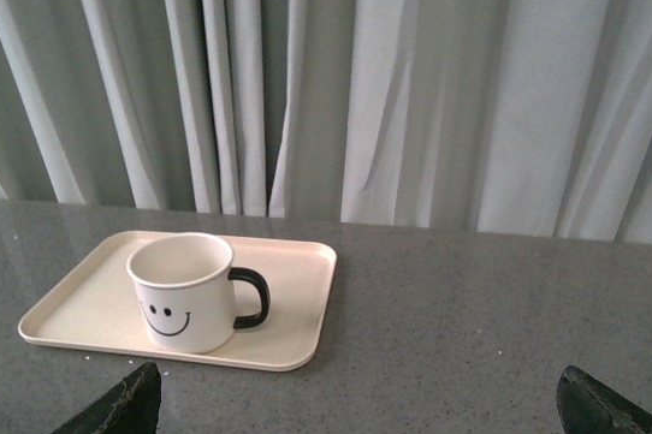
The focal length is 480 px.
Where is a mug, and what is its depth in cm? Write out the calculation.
Location: (182, 292)
Edge pixels: (142, 308), (256, 272)
Size in pixels = sqrt((256 - 142)^2 + (308 - 272)^2) = 120 px
True size: about 10.5 cm
Distance from the camera = focal length * true size / size in pixels = 480 * 10.5 / 120 = 42.0 cm
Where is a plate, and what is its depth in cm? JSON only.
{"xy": [81, 308], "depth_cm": 51.7}
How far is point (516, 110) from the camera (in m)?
0.552
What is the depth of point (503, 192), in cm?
61.8
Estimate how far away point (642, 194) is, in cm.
59.4
